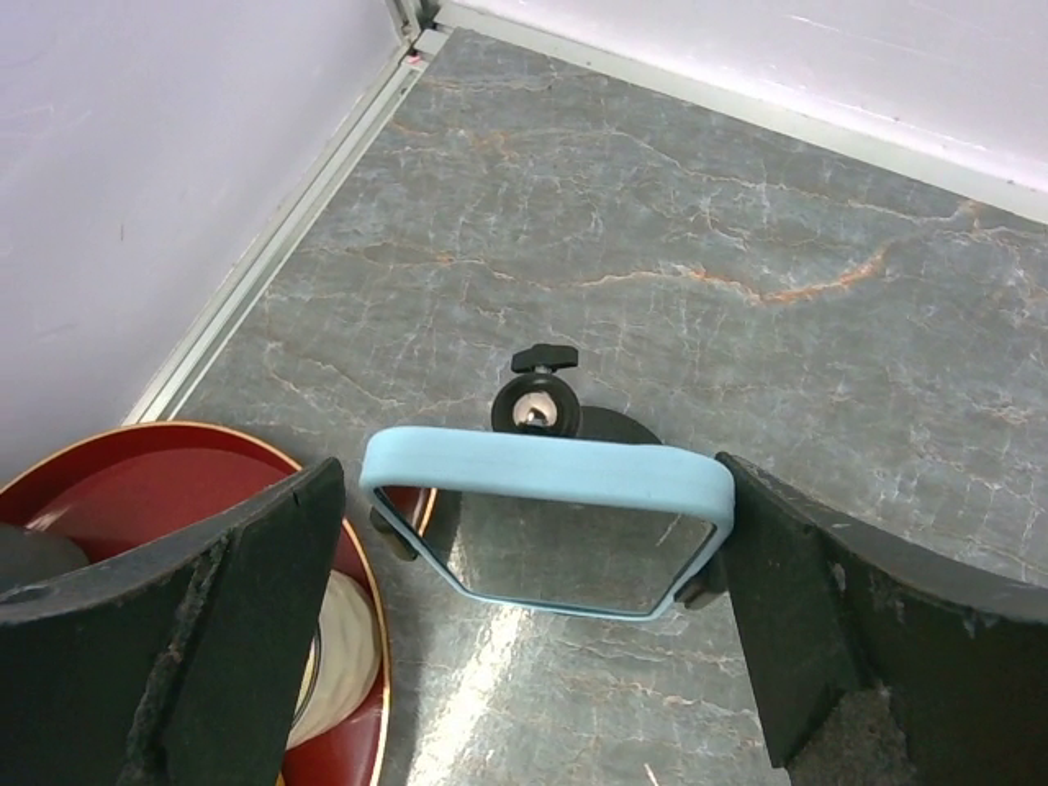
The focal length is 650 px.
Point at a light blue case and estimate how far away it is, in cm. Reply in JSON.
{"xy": [549, 475], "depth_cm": 11.8}
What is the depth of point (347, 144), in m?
0.483
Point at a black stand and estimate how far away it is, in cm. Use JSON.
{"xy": [536, 405], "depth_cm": 19.5}
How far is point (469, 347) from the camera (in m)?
0.394
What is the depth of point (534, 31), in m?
0.474
